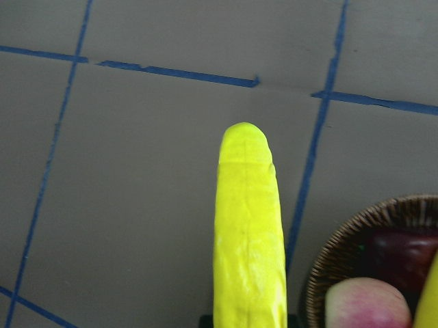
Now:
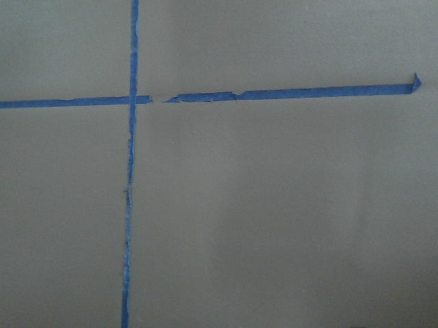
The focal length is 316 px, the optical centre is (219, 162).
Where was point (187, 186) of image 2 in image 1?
[123, 133]
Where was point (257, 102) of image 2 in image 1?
[183, 80]
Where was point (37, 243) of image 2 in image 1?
[16, 156]
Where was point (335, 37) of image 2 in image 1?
[245, 42]
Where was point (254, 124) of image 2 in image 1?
[177, 96]
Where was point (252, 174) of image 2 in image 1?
[168, 133]
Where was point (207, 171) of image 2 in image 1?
[139, 124]
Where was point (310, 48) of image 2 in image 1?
[227, 47]
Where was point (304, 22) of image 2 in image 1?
[228, 27]
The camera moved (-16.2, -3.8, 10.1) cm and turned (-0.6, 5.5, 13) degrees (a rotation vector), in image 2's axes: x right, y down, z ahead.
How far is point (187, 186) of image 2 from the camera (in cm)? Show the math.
Same point in image 1: (123, 133)
Lens distortion: small
Without the rotation = (123, 133) rotated by (0.6, -5.5, -13) degrees = (84, 155)
Parallax in x = 84 - 187 = -103 px
Pixels from centre = 84 - 219 = -135 px
Depth = (focal length * move right - pixels from centre * move ahead) / parallax = (316 * (-16.2) - (-135) * 10.1) / (-103) = (-5119.2 - (-1363.5)) / (-103) = -3755.7 / (-103) = 36.5 cm
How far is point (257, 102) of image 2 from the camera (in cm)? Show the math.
Same point in image 1: (183, 80)
Lens distortion: small
Without the rotation = (183, 80) rotated by (0.6, -5.5, -13) degrees = (134, 89)
Parallax in x = 134 - 257 = -123 px
Pixels from centre = 134 - 219 = -85 px
Depth = (focal length * move right - pixels from centre * move ahead) / parallax = (316 * (-16.2) - (-85) * 10.1) / (-123) = (-5119.2 - (-858.5)) / (-123) = -4260.7 / (-123) = 34.6 cm
